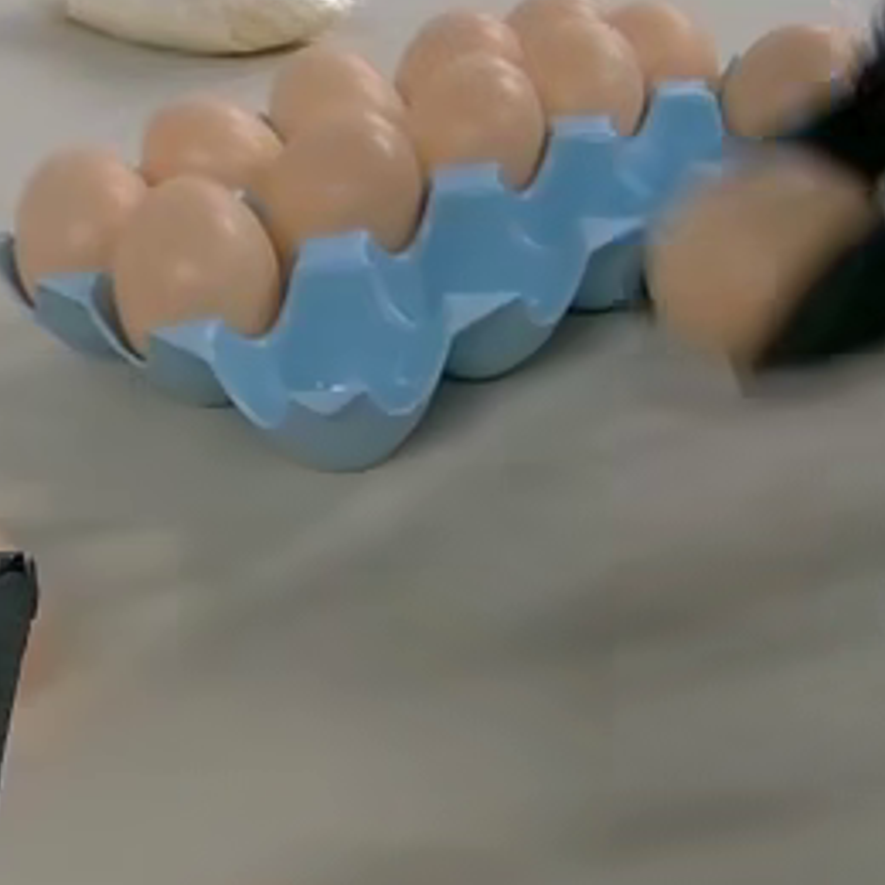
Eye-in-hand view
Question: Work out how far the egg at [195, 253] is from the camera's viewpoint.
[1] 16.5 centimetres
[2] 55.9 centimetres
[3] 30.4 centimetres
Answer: 3

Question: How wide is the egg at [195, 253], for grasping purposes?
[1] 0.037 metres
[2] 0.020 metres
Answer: 1

